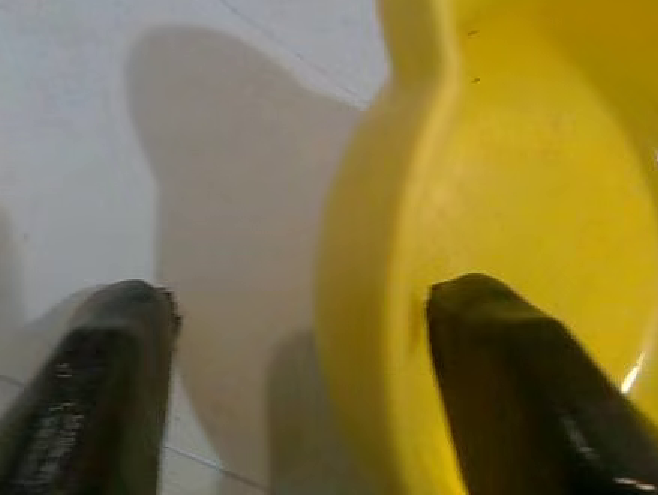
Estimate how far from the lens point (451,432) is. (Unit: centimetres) 8.6 centimetres
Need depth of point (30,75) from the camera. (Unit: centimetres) 12.3 centimetres
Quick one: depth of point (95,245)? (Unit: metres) 0.111 metres
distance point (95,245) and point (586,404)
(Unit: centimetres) 8.6 centimetres
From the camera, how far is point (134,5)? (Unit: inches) 5.7 inches
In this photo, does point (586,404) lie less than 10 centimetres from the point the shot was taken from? yes
